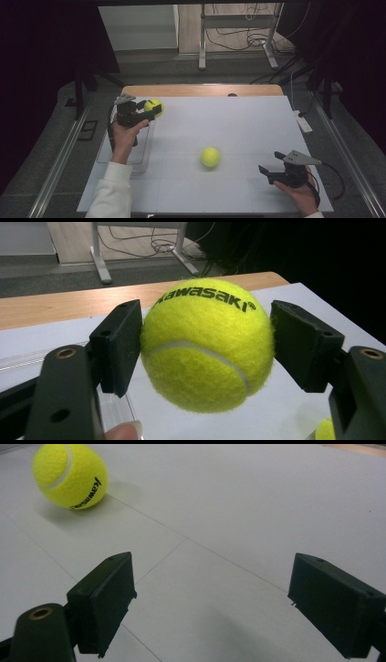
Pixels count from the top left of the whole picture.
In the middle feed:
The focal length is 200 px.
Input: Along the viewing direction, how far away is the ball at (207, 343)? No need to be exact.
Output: Roughly 7 cm
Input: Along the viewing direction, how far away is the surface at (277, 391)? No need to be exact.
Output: Roughly 30 cm
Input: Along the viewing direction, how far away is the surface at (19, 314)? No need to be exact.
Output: Roughly 32 cm
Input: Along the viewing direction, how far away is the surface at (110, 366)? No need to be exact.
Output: Roughly 7 cm
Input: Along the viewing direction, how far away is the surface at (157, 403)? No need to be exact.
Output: Roughly 25 cm
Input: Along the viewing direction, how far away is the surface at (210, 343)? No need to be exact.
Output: Roughly 7 cm
